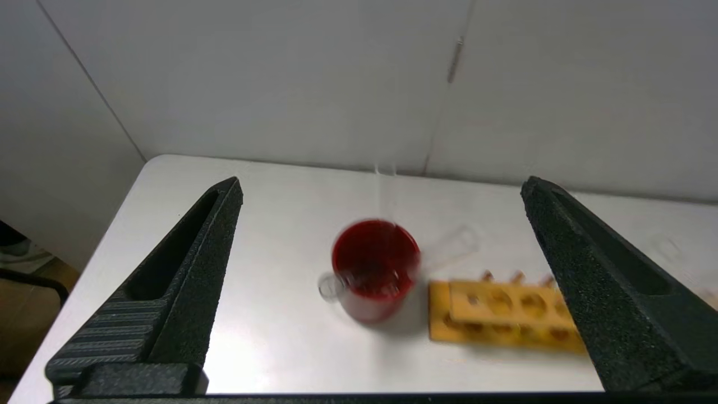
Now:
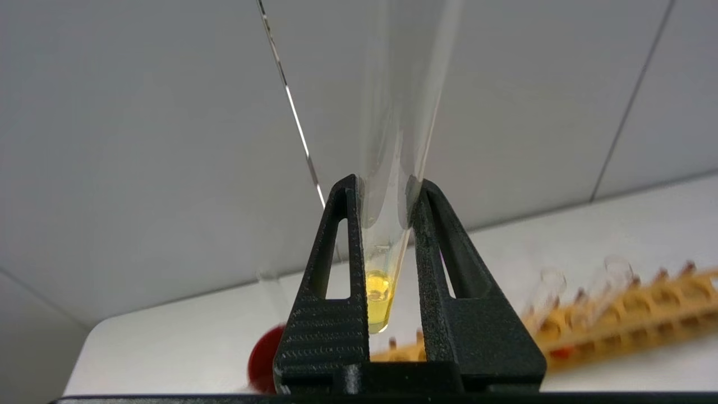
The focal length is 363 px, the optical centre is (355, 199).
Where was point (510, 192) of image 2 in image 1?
[646, 162]
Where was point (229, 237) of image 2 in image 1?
[327, 107]
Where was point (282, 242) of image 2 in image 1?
[379, 132]
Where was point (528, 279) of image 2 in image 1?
hidden
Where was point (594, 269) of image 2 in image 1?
[705, 274]
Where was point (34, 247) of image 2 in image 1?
[118, 45]
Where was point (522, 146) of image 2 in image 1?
[705, 113]
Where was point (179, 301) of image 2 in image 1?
[243, 159]
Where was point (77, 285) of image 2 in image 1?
[148, 106]
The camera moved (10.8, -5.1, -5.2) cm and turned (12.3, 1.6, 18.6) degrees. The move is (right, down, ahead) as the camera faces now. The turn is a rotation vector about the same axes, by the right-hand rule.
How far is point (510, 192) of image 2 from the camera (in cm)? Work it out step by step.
In image 1: (646, 162)
Lens distortion: small
Corrected for the turn = (646, 162) rotated by (-12.3, -1.6, -18.6) degrees = (610, 153)
Disparity in x = 610 - 510 = 100 px
Pixels from centre = 610 - 355 = 255 px
Depth = (focal length · move right - pixels from centre · move ahead) / disparity = (363 · 10.8 - 255 · (-5.2)) / 100 = (3920.4 - (-1326)) / 100 = 5246.4 / 100 = 52.5 cm
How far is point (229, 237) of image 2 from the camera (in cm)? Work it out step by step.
In image 1: (327, 107)
Lens distortion: small
Corrected for the turn = (327, 107) rotated by (-12.3, -1.6, -18.6) degrees = (303, 200)
Disparity in x = 303 - 229 = 74 px
Pixels from centre = 303 - 355 = -52 px
Depth = (focal length · move right - pixels from centre · move ahead) / disparity = (363 · 10.8 - (-52) · (-5.2)) / 74 = (3920.4 - 270.4) / 74 = 3650 / 74 = 49.3 cm
